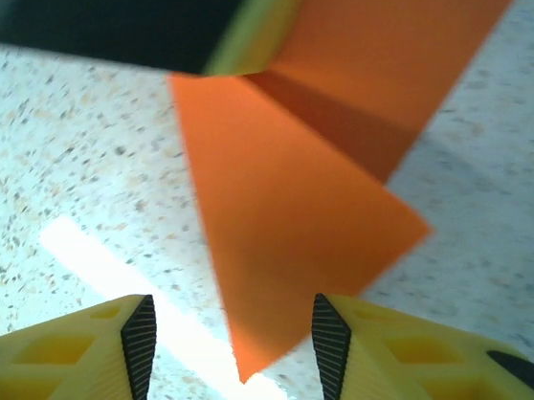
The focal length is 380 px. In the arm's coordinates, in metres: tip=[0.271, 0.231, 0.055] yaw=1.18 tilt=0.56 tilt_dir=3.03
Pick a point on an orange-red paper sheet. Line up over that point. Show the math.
Orange-red paper sheet: at (365, 55)
Where the gripper would land: (254, 279)
Error right in the image: about 0.040 m
Error up in the image: about 0.080 m
Image right, in the arm's axes = (cos(yaw), sin(yaw)) = (cos(1.18), sin(1.18)) = (0.381, 0.925)
Image up, in the arm's axes = (-sin(yaw), cos(yaw)) = (-0.925, 0.381)
Move = error right * image right + error up * image up = 0.040 * (0.381, 0.925) + 0.080 * (-0.925, 0.381) = (-0.059, 0.067) m
Target = tip + move = (0.271, 0.231) + (-0.059, 0.067) = (0.212, 0.298) m
Distance to move = sqrt((-0.059)^2 + 0.067^2) = 0.089 m
Lined up before the move (within 0.02 m)? 0.089 >= 0.02, so no
